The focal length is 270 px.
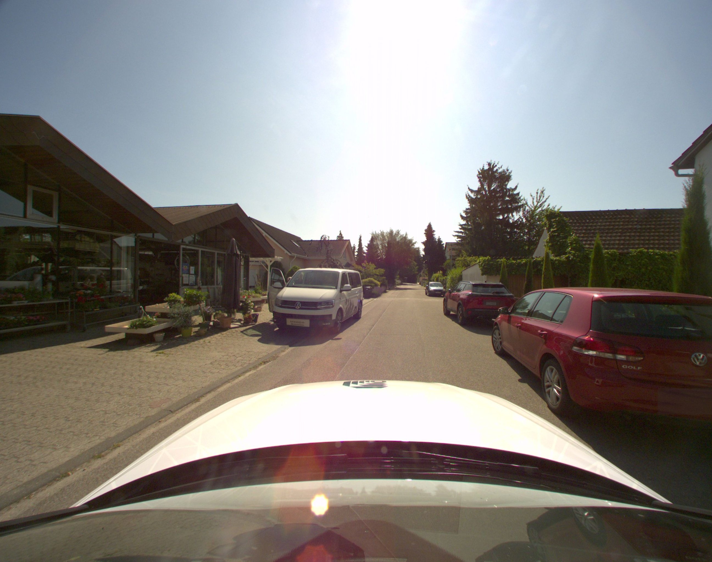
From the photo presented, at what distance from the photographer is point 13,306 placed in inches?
249

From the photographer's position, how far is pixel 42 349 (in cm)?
501

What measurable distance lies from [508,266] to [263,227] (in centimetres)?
2327

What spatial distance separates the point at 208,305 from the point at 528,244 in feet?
126

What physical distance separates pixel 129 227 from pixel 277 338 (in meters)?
6.64

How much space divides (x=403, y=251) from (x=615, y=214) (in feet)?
119

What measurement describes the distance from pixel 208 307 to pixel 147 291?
22.3 feet

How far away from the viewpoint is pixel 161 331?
251 inches

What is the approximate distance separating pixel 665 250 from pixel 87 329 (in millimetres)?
21467

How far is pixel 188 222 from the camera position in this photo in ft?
30.1

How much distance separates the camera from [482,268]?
13.8m

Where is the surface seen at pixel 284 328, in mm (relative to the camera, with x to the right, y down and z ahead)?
(-2241, 1407, 7766)

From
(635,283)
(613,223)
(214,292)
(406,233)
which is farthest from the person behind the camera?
(406,233)

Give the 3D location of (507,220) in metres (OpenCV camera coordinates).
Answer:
(21.27, -8.51, 38.71)

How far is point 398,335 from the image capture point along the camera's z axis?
6.92m

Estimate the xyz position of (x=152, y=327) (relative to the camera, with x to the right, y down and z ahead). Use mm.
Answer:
(-4855, 1107, 6203)

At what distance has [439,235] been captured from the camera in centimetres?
5209

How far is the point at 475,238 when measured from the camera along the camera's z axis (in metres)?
37.3

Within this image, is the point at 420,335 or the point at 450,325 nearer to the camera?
the point at 420,335

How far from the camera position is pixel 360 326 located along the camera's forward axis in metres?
8.46

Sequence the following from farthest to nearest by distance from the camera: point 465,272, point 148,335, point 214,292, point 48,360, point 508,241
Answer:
point 508,241 > point 465,272 > point 214,292 > point 148,335 > point 48,360

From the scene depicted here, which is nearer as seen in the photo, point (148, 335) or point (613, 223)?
point (148, 335)

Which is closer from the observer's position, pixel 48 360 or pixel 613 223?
pixel 48 360
